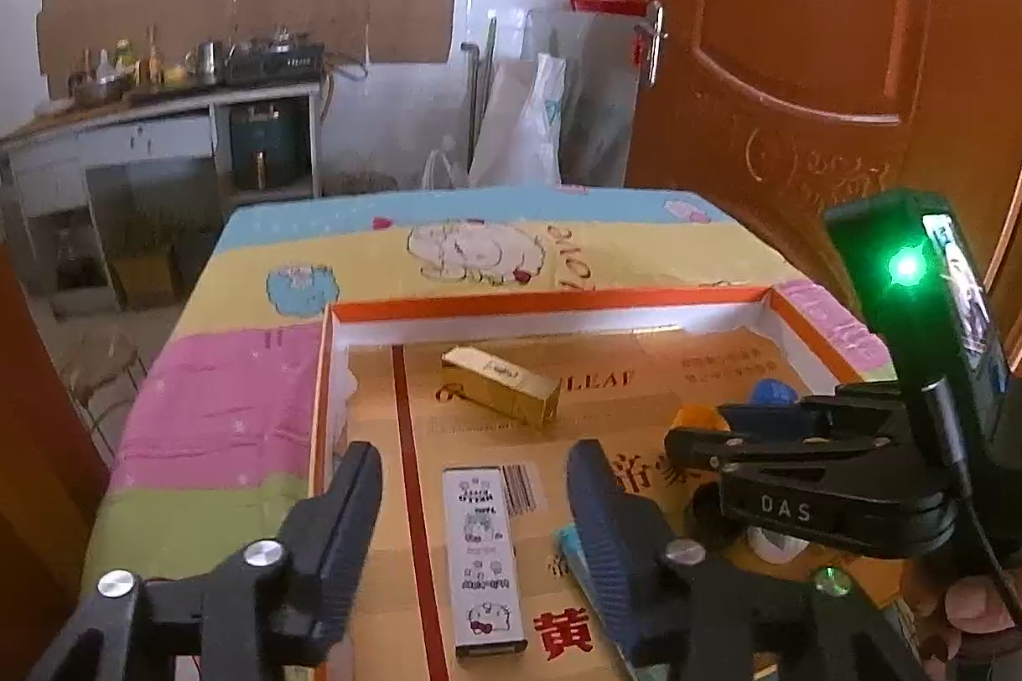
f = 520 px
How broad is the gold box? Roughly is fine.
roughly 1 in
Which lies at a shorter distance from the camera: the tray or the gold box?
the gold box
